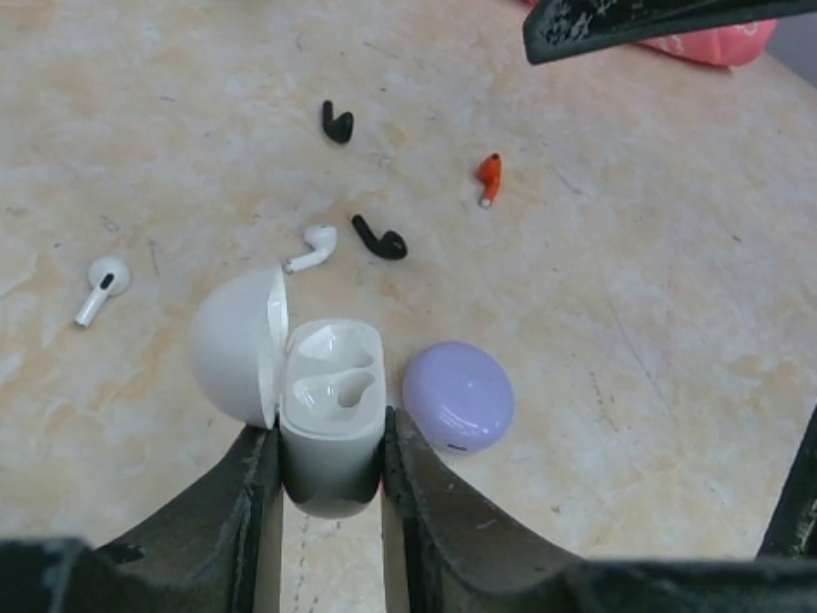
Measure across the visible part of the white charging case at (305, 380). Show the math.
Real span ≈ 4.5 cm
Endpoints: (226, 283), (376, 466)
Apparent span = sqrt((376 - 226)^2 + (466 - 283)^2) = 237 px
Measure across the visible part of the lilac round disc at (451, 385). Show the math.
Real span ≈ 4.8 cm
Endpoints: (425, 349), (492, 443)
Apparent span = sqrt((492 - 425)^2 + (443 - 349)^2) = 115 px
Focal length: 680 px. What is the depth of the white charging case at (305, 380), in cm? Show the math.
Distance from the camera = focal length * real span / apparent span = 680 * 4.5 / 237 = 12.9 cm
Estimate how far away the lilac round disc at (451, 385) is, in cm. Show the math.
Distance from the camera = focal length * real span / apparent span = 680 * 4.8 / 115 = 28.4 cm
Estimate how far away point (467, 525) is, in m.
0.084
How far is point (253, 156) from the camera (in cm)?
34.6
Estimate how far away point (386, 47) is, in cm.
43.2
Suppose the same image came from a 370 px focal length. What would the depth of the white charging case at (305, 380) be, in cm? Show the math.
Distance from the camera = focal length * real span / apparent span = 370 * 4.5 / 237 = 7.0 cm
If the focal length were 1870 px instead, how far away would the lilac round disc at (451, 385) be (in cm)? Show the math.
Distance from the camera = focal length * real span / apparent span = 1870 * 4.8 / 115 = 78.1 cm
